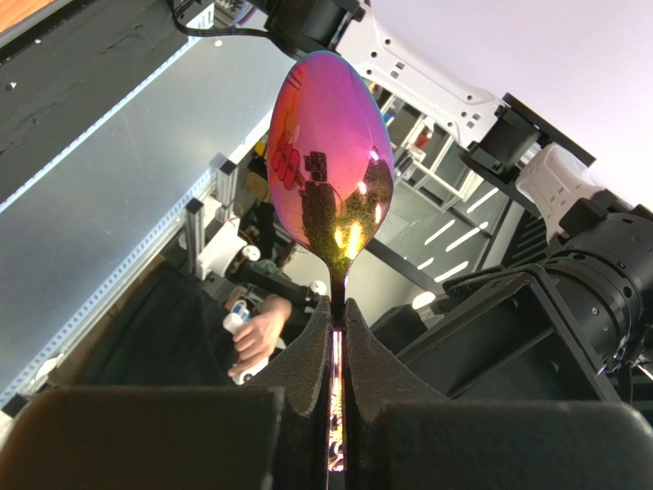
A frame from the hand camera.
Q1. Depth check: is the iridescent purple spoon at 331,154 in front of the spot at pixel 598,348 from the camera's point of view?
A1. Yes.

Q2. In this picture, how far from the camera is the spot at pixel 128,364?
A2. About 95.1 cm.

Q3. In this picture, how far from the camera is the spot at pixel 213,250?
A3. About 108.8 cm.

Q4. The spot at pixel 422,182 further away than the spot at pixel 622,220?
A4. Yes.

